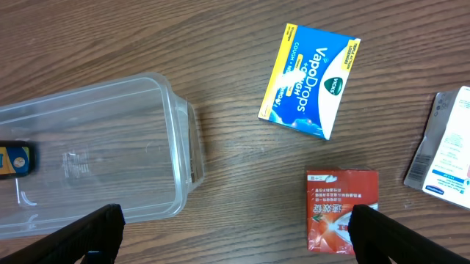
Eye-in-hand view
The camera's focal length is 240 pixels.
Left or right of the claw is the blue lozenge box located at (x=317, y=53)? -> right
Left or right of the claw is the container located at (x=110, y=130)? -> left
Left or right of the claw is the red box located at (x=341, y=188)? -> right
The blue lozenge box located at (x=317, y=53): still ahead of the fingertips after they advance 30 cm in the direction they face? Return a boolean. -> false
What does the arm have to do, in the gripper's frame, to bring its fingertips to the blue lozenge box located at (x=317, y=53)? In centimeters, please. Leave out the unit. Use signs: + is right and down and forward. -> (9.1, -4.0, 19.9)
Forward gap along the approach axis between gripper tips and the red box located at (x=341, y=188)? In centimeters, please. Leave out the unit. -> 13.0
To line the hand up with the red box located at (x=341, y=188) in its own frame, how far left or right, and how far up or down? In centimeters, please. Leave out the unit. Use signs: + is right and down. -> (11.3, 8.6)
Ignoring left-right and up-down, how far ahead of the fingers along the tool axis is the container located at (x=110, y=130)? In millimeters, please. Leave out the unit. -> 232
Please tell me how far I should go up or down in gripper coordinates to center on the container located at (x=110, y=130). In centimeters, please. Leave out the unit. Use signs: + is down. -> 6.8
